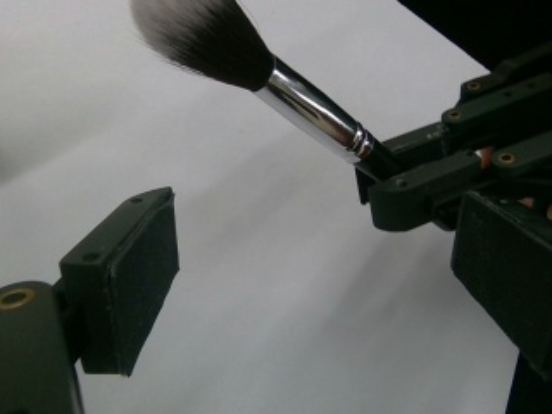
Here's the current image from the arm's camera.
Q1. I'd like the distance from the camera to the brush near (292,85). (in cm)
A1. 10.8 cm or so.

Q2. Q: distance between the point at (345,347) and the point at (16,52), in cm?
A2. Just about 26.4 cm.

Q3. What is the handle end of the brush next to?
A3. Black mechanical fingers on the right

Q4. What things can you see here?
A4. I can see a brush, black gripper jaws, other black mechanical fingers and a pale grey surface.

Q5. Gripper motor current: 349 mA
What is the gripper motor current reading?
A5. The gripper motor current is 349 mA.

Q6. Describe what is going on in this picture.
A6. A brush with soft dark bristles and a shiny silver band is in view, with its handle end at some black mechanical fingers on the right. Two black gripper jaws are at the lower left and lower right, open with a gap between them. The background is mostly a plain pale grey surface.

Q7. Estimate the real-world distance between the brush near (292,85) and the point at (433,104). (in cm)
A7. Roughly 29.2 cm in a straight line.

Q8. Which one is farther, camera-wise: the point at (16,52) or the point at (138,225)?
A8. The point at (16,52), by depth.

